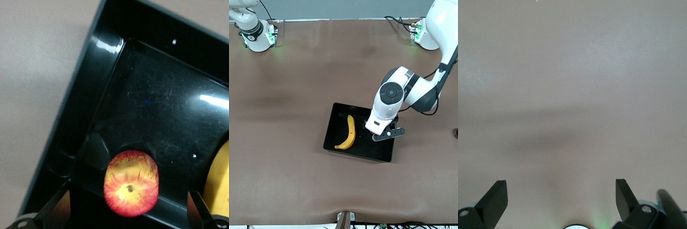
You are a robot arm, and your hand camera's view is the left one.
Question: my fingertips and the apple near [131, 183]: how far apart? Don't use digits.
Answer: Six centimetres

